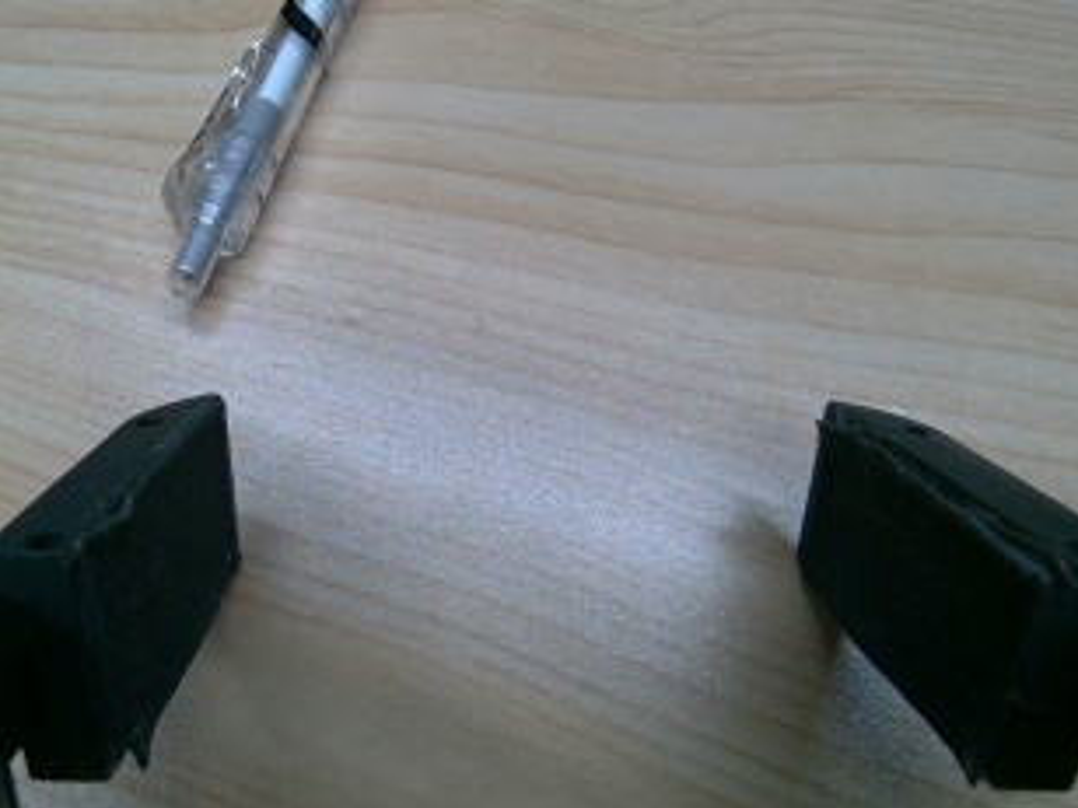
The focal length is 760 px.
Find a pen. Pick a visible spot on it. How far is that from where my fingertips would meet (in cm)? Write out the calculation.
Where the fingertips would meet: at (517, 463), depth: about 11.2 cm
Pen: at (218, 180), depth: about 12.2 cm
Forward = object depth - fingertip depth = 12.2 - 11.2 = 1.0 cm
Right of the fingertips: about -4.7 cm
Down from the fingertips: about -4.5 cm
Distance = sqrt(forward^2 + right^2 + down^2) = sqrt(1.0^2 + (-4.7)^2 + (-4.5)^2) = 6.6 cm
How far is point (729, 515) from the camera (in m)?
0.107
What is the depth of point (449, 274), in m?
0.125
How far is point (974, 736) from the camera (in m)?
0.066
